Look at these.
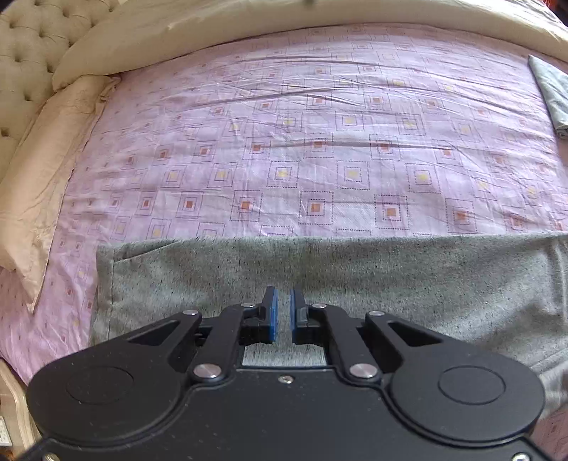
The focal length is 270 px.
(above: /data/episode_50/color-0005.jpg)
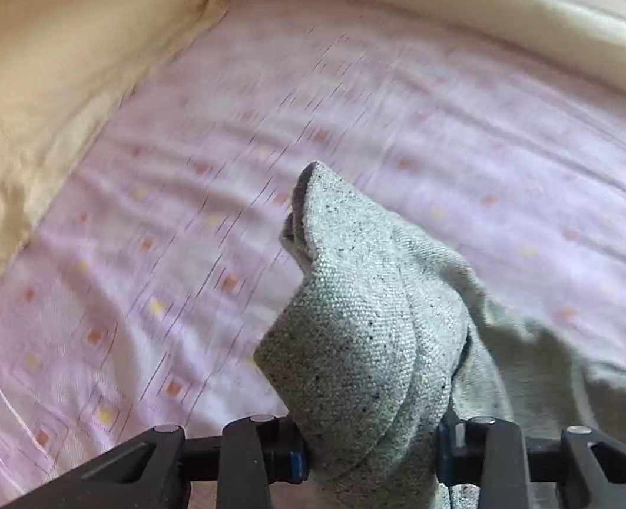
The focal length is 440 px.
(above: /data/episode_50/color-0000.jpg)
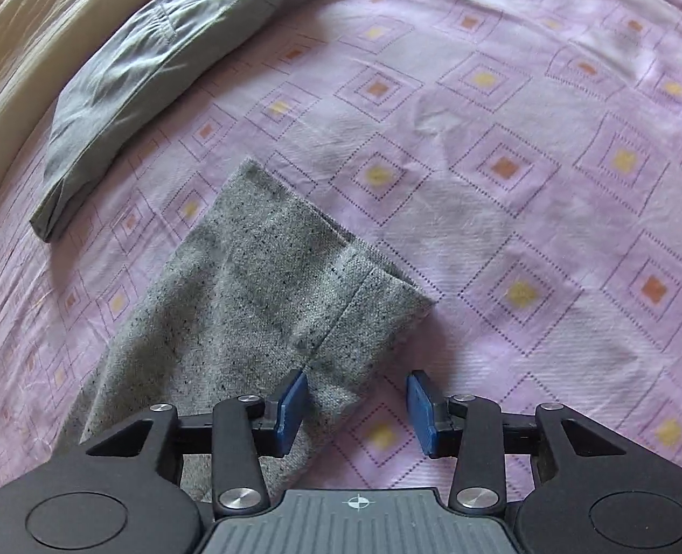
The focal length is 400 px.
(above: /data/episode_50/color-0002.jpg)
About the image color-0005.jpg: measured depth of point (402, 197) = 0.268 meters
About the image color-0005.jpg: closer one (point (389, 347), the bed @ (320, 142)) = Point (389, 347)
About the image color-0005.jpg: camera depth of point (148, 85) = 0.511 meters
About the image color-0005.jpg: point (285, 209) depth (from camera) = 0.295 meters
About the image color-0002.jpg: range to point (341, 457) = 0.150 meters
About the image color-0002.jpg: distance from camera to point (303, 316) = 0.152 meters
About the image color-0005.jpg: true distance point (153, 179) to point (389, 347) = 0.394 meters
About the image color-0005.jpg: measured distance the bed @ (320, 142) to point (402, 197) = 0.123 meters
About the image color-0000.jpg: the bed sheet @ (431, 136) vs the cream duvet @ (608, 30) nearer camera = The bed sheet
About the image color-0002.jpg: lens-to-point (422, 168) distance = 0.181 meters
